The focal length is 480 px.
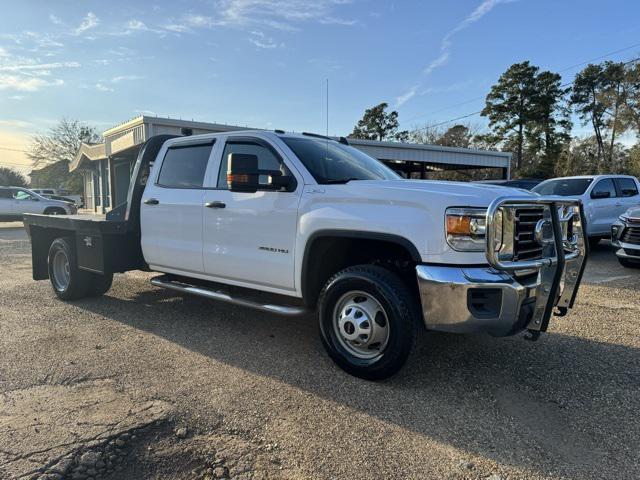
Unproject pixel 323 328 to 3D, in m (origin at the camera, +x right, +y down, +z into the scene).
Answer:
(0.03, 0.72, 3.91)

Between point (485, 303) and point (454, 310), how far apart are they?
211mm

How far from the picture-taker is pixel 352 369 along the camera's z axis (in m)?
3.74

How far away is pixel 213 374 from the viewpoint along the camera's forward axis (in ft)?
12.7

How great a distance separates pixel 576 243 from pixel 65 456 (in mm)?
3953

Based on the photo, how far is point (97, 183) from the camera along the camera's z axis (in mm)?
33438

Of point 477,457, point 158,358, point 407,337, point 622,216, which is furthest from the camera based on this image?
point 622,216

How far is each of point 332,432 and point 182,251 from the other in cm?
281

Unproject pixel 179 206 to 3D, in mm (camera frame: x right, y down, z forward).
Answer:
(-1480, -353, 5059)

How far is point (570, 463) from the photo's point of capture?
8.68 ft

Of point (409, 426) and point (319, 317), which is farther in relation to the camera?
point (319, 317)

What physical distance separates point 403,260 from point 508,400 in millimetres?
1273

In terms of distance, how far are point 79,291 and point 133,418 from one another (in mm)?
3727

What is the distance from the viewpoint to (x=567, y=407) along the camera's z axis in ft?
10.9

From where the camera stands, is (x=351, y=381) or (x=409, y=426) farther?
(x=351, y=381)

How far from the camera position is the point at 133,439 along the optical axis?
2867 millimetres

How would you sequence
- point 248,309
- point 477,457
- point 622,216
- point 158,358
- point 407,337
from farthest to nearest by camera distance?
point 622,216, point 248,309, point 158,358, point 407,337, point 477,457

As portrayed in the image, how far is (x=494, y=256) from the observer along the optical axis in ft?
10.5

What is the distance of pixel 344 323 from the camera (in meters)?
3.78

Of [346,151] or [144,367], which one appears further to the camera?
[346,151]

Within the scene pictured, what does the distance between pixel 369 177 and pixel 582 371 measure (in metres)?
2.44

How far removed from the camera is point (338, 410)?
3252 mm

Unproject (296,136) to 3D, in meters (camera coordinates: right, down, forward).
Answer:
(-0.23, -1.02, 4.73)
